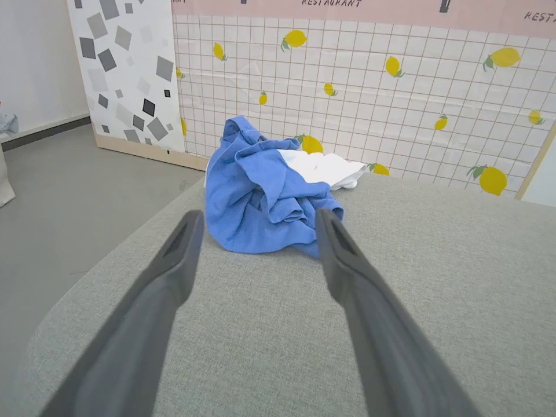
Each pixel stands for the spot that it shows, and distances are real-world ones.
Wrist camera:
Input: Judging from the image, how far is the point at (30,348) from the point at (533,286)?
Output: About 19.7 in.
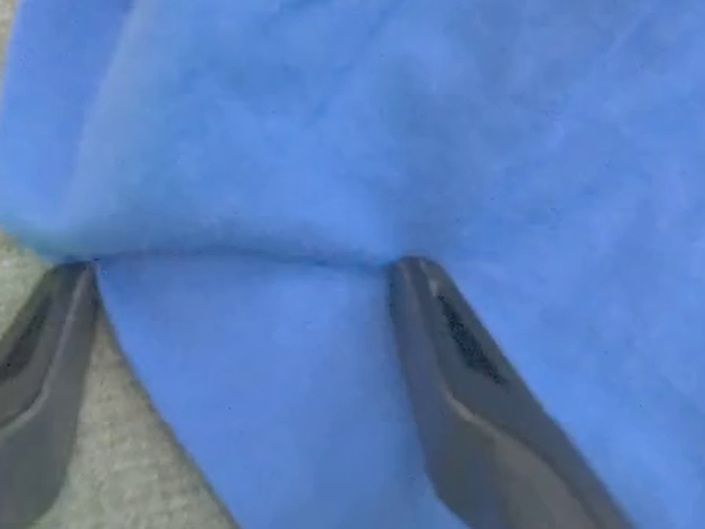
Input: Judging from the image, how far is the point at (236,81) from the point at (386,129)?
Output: About 0.9 in.
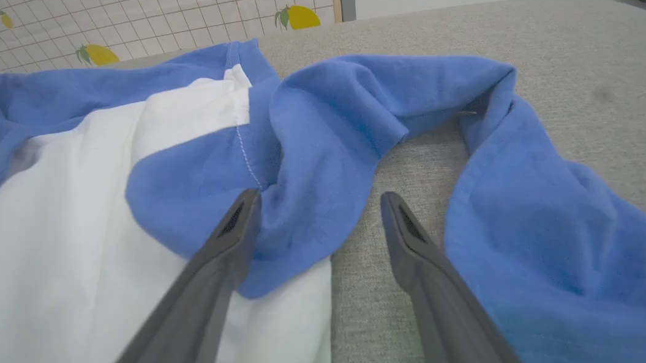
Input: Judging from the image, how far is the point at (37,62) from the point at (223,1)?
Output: About 23.1 in.
